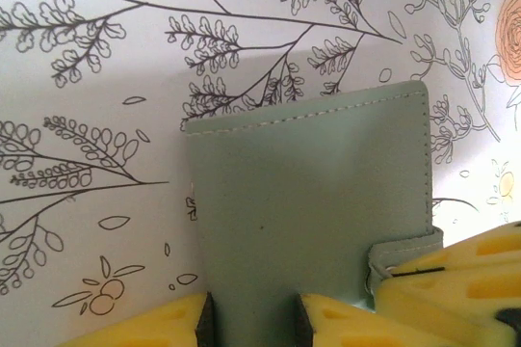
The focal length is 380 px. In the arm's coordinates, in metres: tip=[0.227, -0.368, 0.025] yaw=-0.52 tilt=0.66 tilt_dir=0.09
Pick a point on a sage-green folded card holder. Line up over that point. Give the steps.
Sage-green folded card holder: at (312, 212)
Where the gripper would land: (255, 311)
Error right in the picture ≈ 0.012 m
Error up in the picture ≈ 0.026 m
Picture right, in the arm's axes = (cos(yaw), sin(yaw)) = (cos(-0.52), sin(-0.52)) = (0.868, -0.497)
Picture up, in the arm's axes = (-sin(yaw), cos(yaw)) = (0.497, 0.868)
Move = error right × picture right + error up × picture up = 0.012 × (0.868, -0.497) + 0.026 × (0.497, 0.868) = (0.023, 0.017) m
Target = tip + move = (0.227, -0.368) + (0.023, 0.017) = (0.250, -0.351) m
Length of the move = √(0.023² + 0.017²) = 0.029 m
Already lined up (within 0.02 m)? 0.029 ≥ 0.02, so no
